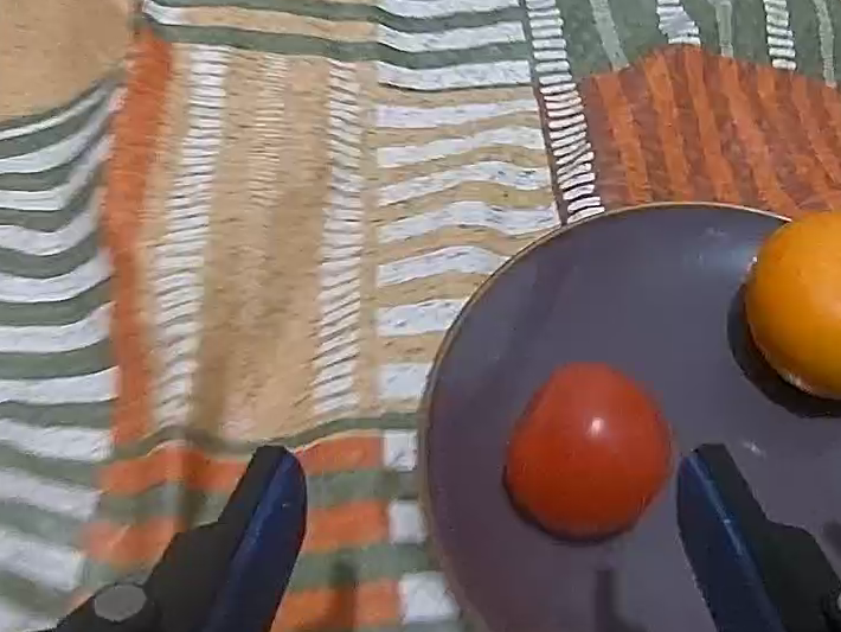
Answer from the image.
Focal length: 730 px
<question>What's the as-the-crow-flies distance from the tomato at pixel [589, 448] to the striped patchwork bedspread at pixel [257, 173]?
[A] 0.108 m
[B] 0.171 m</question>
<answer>[B] 0.171 m</answer>
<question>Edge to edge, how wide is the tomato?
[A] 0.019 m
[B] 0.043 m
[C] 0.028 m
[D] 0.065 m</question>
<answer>[B] 0.043 m</answer>
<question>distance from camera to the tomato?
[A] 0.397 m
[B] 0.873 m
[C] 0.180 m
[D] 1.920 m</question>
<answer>[C] 0.180 m</answer>
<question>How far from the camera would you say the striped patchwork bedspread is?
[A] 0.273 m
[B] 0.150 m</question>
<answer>[A] 0.273 m</answer>
